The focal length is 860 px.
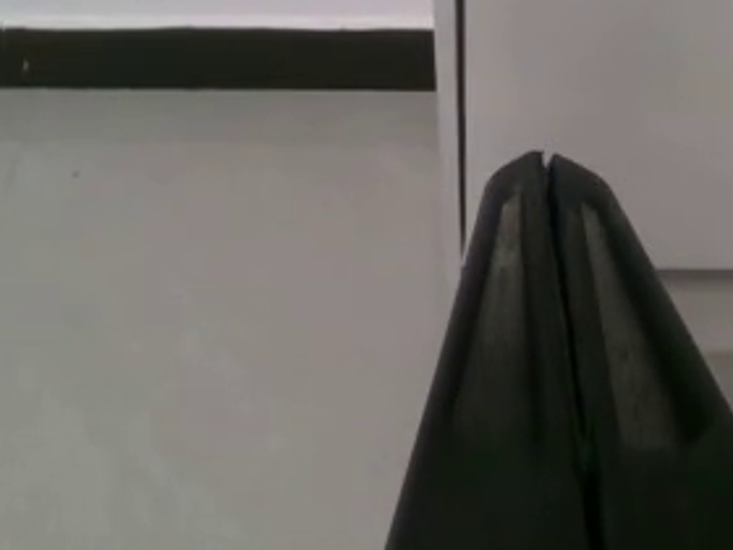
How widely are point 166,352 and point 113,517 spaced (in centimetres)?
10.2

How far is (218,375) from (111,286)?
101mm

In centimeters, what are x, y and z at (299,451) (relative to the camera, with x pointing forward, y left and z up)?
(52.6, 3.9, -10.5)

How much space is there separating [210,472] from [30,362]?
5.57 inches

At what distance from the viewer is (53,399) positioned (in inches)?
21.95

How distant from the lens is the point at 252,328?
1.863 feet

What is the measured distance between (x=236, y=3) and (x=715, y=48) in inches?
15.07

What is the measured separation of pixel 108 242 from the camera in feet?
1.995

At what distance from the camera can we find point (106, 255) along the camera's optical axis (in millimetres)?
603

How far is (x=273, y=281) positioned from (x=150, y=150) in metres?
0.147

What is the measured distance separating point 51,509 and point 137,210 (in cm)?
20.3

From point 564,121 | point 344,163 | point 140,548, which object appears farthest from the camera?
point 344,163

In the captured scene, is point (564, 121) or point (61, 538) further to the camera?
point (61, 538)

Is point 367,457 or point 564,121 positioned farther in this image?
point 367,457

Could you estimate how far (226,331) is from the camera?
56.8 cm

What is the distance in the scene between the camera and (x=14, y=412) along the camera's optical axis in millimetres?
555

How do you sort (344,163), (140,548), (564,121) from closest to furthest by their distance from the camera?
(564,121), (140,548), (344,163)

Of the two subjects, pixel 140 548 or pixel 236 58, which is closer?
pixel 140 548

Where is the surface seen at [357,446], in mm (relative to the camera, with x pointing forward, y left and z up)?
(525, 5, -102)

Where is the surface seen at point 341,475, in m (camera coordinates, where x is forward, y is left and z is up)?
(0.518, 0.014, -0.117)

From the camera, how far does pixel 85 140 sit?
65.1cm

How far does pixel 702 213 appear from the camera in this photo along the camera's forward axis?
38.7cm

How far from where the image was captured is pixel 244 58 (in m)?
0.632
